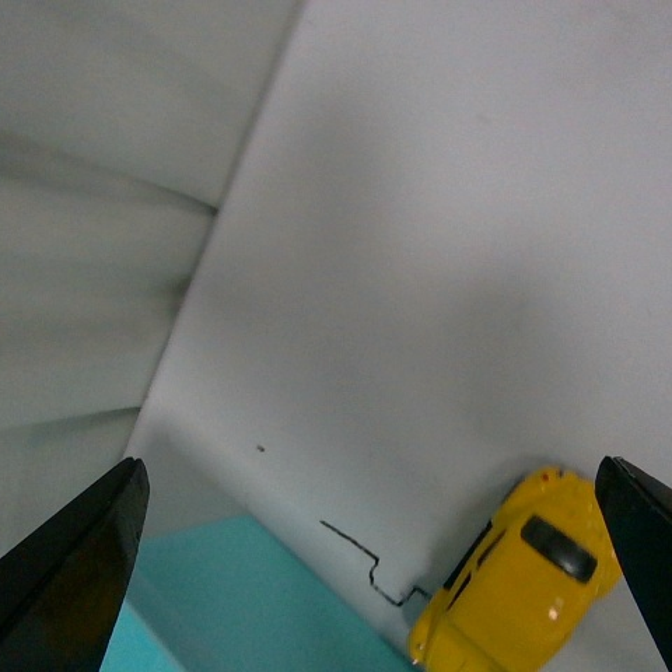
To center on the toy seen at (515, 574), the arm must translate right.
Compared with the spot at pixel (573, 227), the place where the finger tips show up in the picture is lower.
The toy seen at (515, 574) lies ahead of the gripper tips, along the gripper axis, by 0.052 m.
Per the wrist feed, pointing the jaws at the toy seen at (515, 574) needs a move down.
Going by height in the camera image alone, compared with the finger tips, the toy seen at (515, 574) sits lower.
